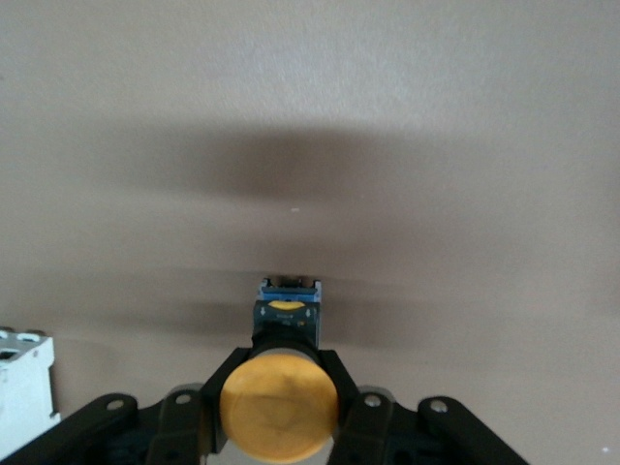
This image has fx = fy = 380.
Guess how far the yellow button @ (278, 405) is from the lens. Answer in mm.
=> 121 millimetres
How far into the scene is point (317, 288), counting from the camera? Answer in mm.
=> 187 millimetres
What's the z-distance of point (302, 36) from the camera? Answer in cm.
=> 16.3 centimetres
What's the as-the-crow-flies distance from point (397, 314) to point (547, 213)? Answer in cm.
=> 9.0 centimetres
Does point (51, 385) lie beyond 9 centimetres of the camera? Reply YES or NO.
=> YES
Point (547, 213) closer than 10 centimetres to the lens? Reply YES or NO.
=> NO
